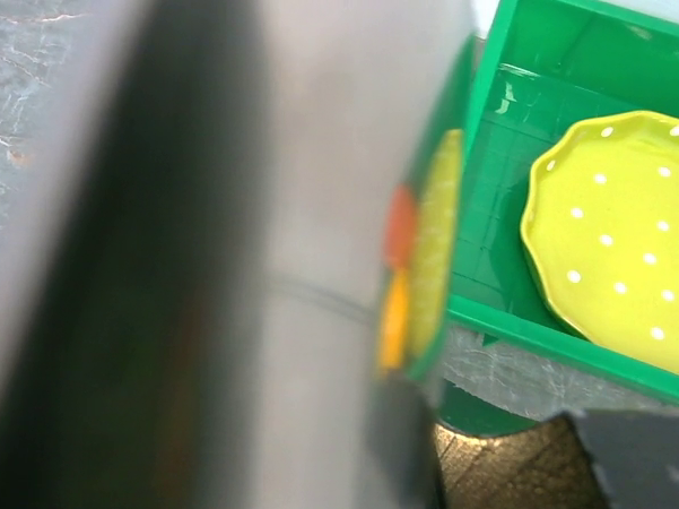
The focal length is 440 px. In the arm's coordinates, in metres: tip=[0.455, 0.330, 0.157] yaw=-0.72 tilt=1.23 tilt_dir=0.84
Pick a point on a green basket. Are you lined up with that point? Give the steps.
Green basket: pixel (564, 61)
Where the gripper would land if lowered straight down: (306, 382)
Error right in the picture ≈ 0.195 m
Error up in the picture ≈ 0.235 m
Picture right, in the arm's axes = (cos(yaw), sin(yaw)) = (cos(-0.72), sin(-0.72)) = (0.752, -0.659)
Picture up, in the arm's axes = (-sin(yaw), cos(yaw)) = (0.659, 0.752)
Move = error right × picture right + error up × picture up = 0.195 × (0.752, -0.659) + 0.235 × (0.659, 0.752) = (0.302, 0.048) m
Target = tip + move = (0.455, 0.330) + (0.302, 0.048) = (0.757, 0.378) m
Length of the move = √(0.302² + 0.048²) = 0.306 m
Lined up (within 0.02 m)? 0.306 ≥ 0.02, so no
